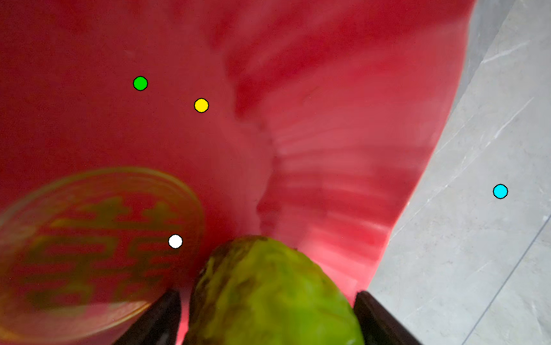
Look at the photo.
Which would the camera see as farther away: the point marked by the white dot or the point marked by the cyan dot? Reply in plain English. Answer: The point marked by the cyan dot, by depth.
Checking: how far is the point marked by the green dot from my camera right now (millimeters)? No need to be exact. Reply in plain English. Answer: Looks like 56 mm.
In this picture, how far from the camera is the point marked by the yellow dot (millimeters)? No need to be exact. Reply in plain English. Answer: 70 mm, roughly.
